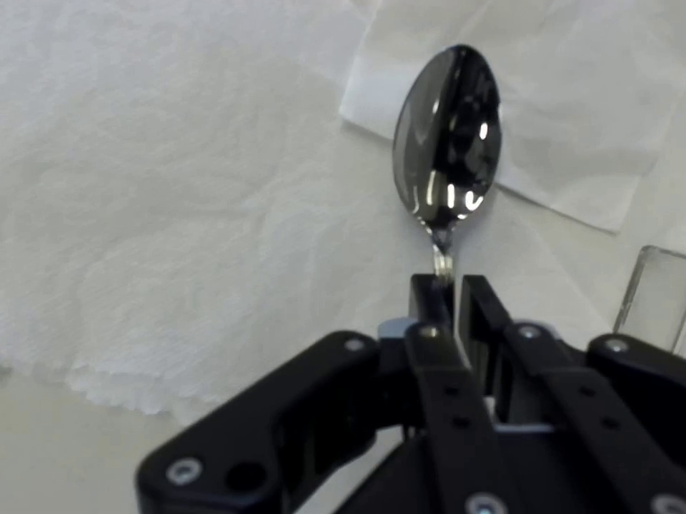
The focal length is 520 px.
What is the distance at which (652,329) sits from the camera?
0.216m

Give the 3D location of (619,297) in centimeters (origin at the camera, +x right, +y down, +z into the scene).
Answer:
(11.2, 1.6, 21.0)

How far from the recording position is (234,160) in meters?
0.163

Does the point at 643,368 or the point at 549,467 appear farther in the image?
the point at 643,368

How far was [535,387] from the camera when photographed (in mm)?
104

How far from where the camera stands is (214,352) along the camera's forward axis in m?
0.174

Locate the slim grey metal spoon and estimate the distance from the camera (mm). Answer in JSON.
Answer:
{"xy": [446, 143], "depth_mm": 159}

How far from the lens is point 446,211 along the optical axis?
0.546 ft

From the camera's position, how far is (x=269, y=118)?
0.534 ft

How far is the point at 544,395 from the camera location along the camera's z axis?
99 mm

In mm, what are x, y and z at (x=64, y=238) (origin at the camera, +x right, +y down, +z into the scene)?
(-82, -5, 157)

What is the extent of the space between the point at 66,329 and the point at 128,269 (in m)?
0.026

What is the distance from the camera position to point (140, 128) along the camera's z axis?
0.509 ft

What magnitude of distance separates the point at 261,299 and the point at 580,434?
0.112 m

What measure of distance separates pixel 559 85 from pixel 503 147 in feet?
0.097

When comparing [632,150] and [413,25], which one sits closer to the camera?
[413,25]

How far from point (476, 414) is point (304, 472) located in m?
0.037

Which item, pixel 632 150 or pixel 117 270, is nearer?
pixel 117 270
